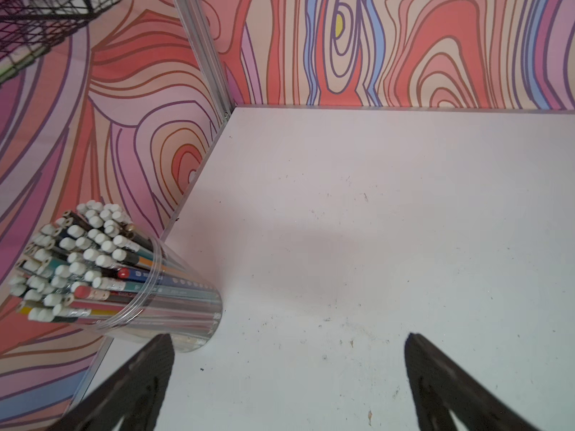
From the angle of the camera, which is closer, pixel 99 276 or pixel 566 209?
pixel 99 276

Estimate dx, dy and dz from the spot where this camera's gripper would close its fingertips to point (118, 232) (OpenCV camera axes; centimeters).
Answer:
(-12.3, -3.8, 8.0)

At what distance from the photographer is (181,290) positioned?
23.8 centimetres

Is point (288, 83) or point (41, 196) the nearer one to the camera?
point (41, 196)

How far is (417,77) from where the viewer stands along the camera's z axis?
457 mm

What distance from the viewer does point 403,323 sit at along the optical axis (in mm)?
283

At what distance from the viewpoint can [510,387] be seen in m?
0.241

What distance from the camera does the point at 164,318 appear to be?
223 millimetres

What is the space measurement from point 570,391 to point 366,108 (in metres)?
0.467

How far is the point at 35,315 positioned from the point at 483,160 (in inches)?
21.50

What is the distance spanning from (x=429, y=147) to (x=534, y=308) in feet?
0.832

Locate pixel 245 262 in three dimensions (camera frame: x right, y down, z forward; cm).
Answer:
(-6.0, 6.4, 35.1)

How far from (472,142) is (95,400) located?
1.733 ft

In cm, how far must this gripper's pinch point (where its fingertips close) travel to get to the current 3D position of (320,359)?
21.1

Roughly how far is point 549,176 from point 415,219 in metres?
0.209

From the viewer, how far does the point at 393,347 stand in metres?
0.272

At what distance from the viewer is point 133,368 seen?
0.246ft

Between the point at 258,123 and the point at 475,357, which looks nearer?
the point at 475,357

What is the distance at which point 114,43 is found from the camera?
33.9 centimetres

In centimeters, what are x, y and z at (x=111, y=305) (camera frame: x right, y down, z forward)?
(-12.6, 6.0, 17.1)

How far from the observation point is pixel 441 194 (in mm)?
364

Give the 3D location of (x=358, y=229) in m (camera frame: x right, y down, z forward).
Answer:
(0.104, 0.019, 0.355)

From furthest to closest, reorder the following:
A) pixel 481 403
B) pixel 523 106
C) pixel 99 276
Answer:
pixel 523 106, pixel 99 276, pixel 481 403

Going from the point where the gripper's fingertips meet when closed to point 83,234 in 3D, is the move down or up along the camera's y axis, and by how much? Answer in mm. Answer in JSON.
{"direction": "up", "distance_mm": 36}

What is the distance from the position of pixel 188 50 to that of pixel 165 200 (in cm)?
28.1

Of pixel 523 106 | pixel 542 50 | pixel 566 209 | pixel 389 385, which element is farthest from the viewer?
pixel 523 106

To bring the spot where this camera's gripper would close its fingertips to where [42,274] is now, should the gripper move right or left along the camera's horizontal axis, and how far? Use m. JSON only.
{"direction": "left", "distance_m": 0.162}
